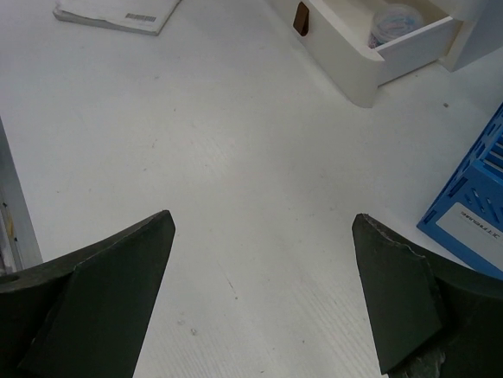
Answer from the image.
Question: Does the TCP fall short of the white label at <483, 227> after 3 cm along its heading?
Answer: Yes.

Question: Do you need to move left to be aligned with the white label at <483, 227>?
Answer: No.

